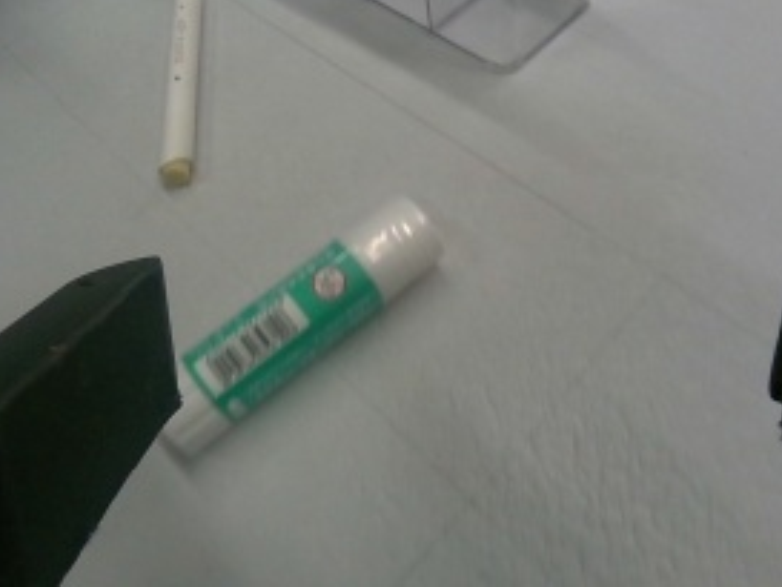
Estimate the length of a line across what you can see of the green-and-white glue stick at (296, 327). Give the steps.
Actual size ≈ 2.6 cm
Edges: (266, 289), (319, 357)
Size in the image = √((319 − 266)² + (357 − 289)²) = 86 px
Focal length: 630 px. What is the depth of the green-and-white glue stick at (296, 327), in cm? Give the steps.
Depth = focal length × actual size / size in the image = 630 × 2.6 / 86 = 19.0 cm
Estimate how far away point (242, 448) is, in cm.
18.8
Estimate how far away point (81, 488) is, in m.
0.07
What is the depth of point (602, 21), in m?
0.27
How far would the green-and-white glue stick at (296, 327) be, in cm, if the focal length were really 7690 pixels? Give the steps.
Depth = focal length × actual size / size in the image = 7690 × 2.6 / 86 = 232.5 cm
